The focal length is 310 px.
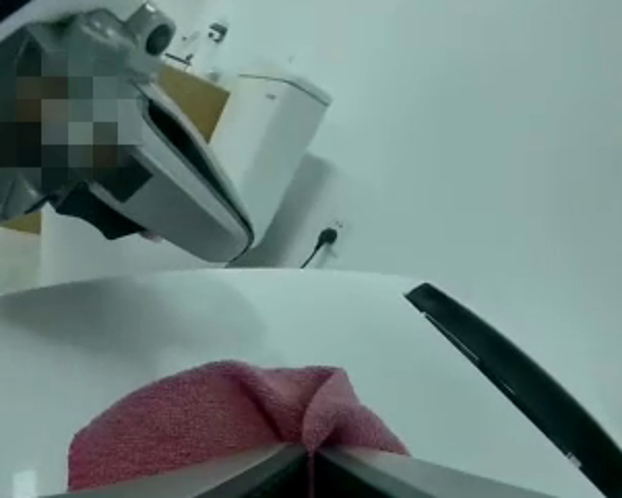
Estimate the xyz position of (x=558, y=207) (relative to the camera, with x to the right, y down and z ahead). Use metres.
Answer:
(0.378, -0.072, 0.403)

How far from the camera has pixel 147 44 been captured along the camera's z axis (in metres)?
0.133

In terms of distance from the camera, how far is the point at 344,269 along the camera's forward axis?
27.70 inches

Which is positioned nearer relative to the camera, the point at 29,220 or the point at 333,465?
the point at 333,465

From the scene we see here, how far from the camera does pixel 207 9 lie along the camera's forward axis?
262.2 centimetres

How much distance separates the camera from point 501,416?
0.590 feet

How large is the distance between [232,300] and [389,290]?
170mm

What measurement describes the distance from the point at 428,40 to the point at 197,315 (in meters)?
0.798

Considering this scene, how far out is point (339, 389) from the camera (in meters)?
0.119

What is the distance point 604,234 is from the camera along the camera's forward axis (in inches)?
13.67

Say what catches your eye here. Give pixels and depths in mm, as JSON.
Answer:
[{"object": "cloth", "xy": [197, 422], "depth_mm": 103}]

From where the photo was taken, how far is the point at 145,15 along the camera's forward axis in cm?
12.4

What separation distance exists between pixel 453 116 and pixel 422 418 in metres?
0.593

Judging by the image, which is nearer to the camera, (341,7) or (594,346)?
(594,346)

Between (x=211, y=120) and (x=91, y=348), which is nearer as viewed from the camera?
(x=91, y=348)

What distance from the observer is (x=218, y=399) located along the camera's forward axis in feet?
0.369

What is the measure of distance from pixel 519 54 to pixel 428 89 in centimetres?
20.0

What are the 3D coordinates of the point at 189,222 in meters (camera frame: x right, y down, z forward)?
(-0.055, -0.013, 0.137)
